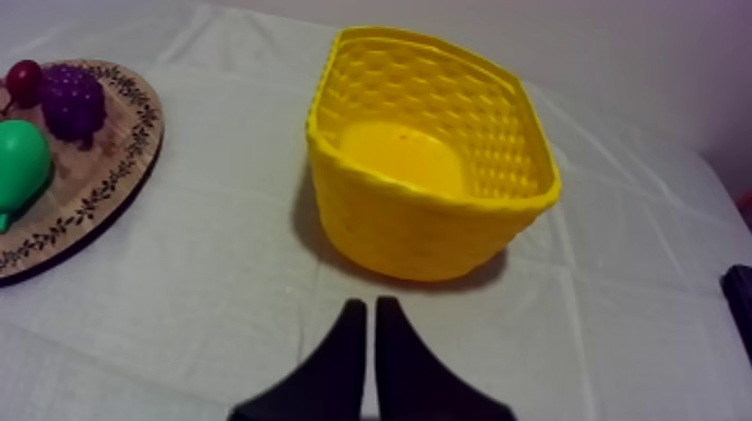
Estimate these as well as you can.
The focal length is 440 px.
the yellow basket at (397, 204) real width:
164 mm
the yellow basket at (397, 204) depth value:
252 mm
